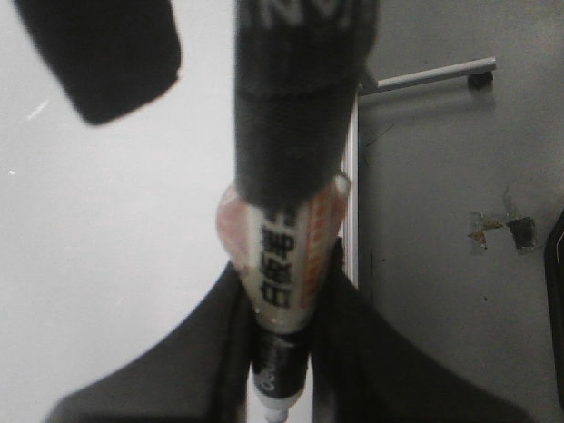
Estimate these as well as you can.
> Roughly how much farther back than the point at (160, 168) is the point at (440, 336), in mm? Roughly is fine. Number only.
686
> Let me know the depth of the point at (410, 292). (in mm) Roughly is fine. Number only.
1093
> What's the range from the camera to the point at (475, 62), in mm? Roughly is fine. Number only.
1080
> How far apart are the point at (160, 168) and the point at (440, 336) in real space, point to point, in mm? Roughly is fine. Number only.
883
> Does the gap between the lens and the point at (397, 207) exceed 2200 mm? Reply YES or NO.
NO
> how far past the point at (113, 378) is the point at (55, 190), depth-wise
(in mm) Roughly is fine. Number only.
248
